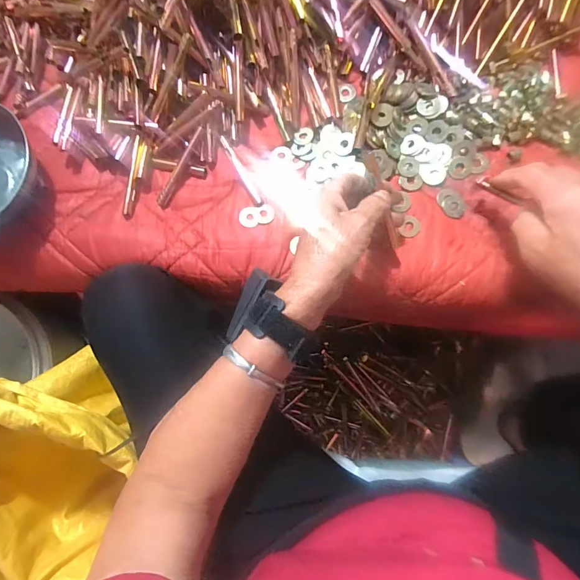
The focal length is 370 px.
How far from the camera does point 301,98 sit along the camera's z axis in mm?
419

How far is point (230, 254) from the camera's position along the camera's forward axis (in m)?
0.384

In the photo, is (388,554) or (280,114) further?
(280,114)

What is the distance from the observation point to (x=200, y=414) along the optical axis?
285mm

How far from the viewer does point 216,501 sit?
294 millimetres

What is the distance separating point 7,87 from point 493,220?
1.818ft

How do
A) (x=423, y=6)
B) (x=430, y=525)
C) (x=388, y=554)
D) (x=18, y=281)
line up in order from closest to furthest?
1. (x=388, y=554)
2. (x=430, y=525)
3. (x=18, y=281)
4. (x=423, y=6)

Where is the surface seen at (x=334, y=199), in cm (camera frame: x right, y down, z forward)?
(3.3, -7.4, 31.8)

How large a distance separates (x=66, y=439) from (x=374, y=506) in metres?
0.318

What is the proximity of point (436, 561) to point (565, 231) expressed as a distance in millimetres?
254

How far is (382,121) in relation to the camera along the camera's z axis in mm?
400

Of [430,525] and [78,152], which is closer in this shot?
[430,525]

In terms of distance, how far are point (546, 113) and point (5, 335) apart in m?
0.948

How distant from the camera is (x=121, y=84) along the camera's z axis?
382 millimetres

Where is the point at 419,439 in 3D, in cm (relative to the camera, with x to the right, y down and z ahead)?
(23.6, 28.3, 72.9)

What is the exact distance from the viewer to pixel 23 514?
1.494 ft

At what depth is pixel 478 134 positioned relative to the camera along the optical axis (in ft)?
1.330

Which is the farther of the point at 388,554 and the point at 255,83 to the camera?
the point at 255,83

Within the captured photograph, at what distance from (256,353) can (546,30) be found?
1.420 ft

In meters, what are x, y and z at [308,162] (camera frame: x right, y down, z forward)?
(0.016, -0.133, 0.405)

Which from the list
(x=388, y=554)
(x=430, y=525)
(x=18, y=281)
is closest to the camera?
(x=388, y=554)

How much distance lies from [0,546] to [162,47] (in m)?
0.608

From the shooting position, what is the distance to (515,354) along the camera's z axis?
80.7 cm
